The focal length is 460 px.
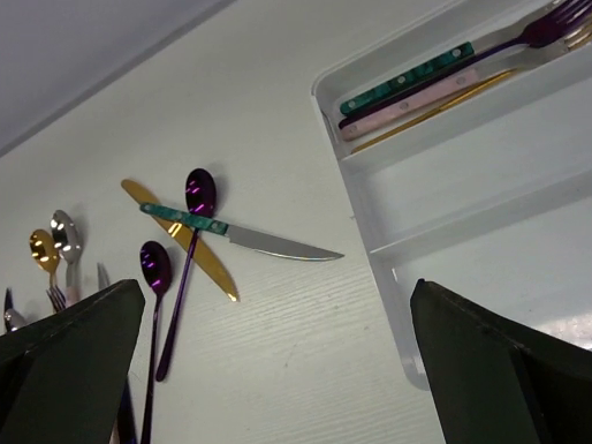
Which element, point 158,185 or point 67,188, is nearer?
point 158,185

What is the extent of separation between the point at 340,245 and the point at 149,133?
283 millimetres

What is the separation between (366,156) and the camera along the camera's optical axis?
1.208ft

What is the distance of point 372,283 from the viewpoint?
361mm

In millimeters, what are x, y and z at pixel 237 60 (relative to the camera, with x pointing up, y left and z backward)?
(176, 64, -493)

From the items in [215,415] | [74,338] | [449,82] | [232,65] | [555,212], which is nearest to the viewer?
[74,338]

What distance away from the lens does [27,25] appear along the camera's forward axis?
20.46 inches

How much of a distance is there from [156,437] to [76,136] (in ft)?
1.30

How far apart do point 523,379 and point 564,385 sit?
0.040 ft

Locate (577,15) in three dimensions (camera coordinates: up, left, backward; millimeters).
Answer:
(150, -204, -338)

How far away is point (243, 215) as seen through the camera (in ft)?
1.42

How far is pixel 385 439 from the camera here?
32.5cm

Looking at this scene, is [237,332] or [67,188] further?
[67,188]

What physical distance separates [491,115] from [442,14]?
8.8cm

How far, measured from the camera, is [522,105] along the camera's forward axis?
34.4 centimetres

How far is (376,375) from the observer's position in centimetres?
34.1

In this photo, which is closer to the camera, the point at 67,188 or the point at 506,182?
the point at 506,182

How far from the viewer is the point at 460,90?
36.0 centimetres

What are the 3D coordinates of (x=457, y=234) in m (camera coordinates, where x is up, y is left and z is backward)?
(-0.009, -0.117, -0.335)

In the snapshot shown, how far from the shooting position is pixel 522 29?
1.165 feet

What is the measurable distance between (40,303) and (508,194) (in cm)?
51.8

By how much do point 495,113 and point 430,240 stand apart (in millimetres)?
110

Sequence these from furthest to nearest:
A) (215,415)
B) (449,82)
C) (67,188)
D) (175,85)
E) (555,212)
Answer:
(67,188) > (175,85) > (215,415) > (449,82) > (555,212)
